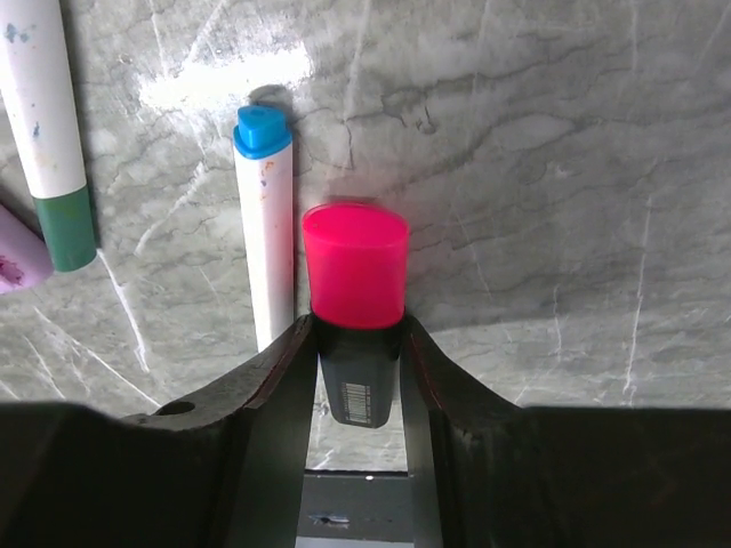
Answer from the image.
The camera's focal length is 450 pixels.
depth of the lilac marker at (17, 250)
128 millimeters

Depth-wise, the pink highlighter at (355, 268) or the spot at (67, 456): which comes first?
the spot at (67, 456)

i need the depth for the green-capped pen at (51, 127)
102 millimeters

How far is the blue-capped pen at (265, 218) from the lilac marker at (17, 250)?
78 millimeters

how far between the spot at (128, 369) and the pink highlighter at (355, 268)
139 millimeters

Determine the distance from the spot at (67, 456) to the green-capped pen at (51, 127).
98 millimeters

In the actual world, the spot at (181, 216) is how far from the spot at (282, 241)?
31 millimeters

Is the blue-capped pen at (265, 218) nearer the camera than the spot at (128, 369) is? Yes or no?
yes

